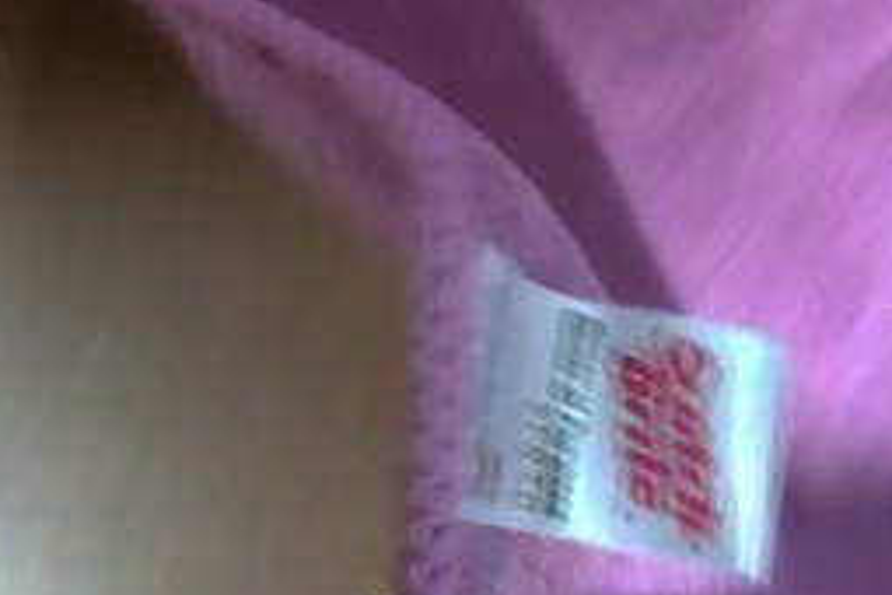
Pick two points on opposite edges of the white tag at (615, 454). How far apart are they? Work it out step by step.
Physical size ≈ 3.5 cm
Edge pixels: (597, 543), (645, 313)
Apparent size = √((645 - 597)² + (543 - 313)²) = 235 px
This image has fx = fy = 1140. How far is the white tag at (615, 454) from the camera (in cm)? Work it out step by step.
Distance = focal length × physical size / apparent size = 1140 × 3.5 / 235 = 17.0 cm
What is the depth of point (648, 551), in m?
0.174
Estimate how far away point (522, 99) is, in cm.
15.9
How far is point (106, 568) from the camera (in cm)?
15.7
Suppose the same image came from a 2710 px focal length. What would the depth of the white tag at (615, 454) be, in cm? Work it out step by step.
Distance = focal length × physical size / apparent size = 2710 × 3.5 / 235 = 40.4 cm
